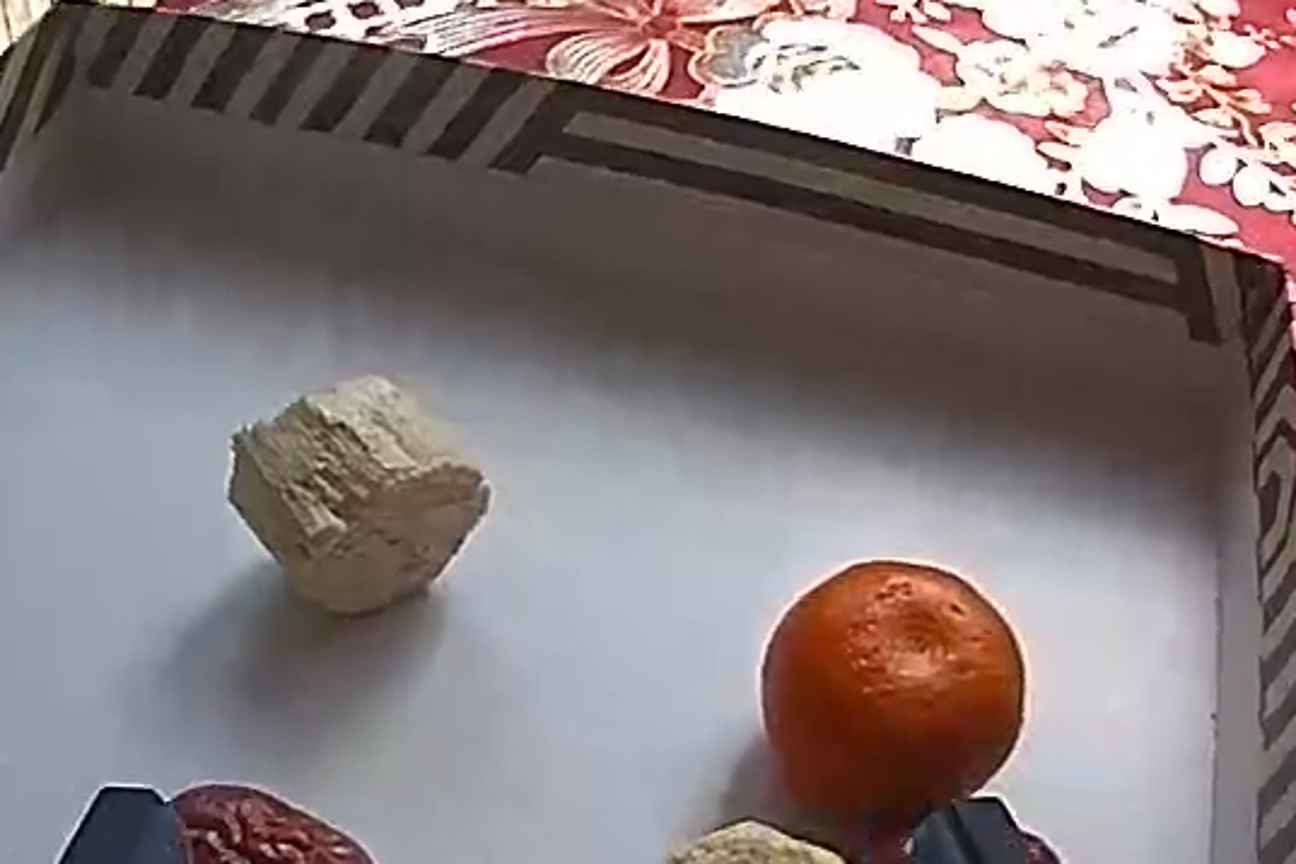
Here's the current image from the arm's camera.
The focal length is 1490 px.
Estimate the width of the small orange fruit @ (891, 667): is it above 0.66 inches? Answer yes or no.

Yes

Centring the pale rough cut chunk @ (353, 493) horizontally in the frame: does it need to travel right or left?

right

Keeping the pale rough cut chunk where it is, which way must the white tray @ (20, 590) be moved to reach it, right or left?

right

